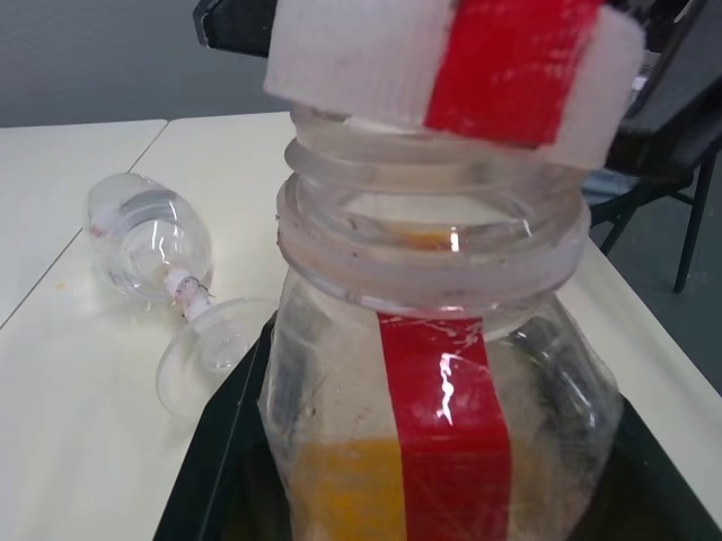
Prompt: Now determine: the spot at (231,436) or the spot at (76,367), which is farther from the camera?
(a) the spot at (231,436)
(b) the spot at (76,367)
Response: (b) the spot at (76,367)

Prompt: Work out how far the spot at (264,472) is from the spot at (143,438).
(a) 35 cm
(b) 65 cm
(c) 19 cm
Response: (c) 19 cm

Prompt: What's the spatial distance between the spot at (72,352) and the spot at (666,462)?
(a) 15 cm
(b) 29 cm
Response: (b) 29 cm

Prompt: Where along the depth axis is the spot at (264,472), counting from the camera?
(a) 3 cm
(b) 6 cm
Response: (b) 6 cm

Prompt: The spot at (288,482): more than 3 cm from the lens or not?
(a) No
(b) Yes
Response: (b) Yes

